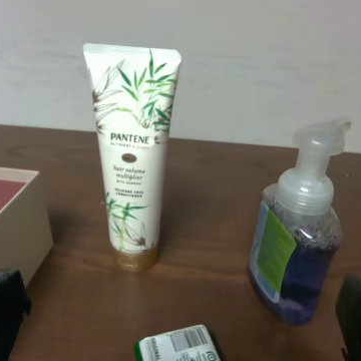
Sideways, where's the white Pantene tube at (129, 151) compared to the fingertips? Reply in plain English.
39 mm left to line up with the white Pantene tube at (129, 151).
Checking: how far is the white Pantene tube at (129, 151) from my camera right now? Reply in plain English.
It's about 267 mm away.
